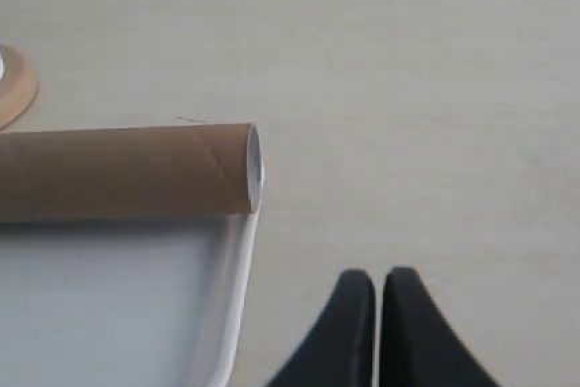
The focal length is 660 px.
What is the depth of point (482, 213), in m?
0.395
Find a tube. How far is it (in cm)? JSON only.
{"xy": [105, 171], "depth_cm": 34.3}
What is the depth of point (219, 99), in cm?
49.4
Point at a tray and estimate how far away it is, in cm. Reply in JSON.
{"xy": [92, 344], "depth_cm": 31.9}
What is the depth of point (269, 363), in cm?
31.1
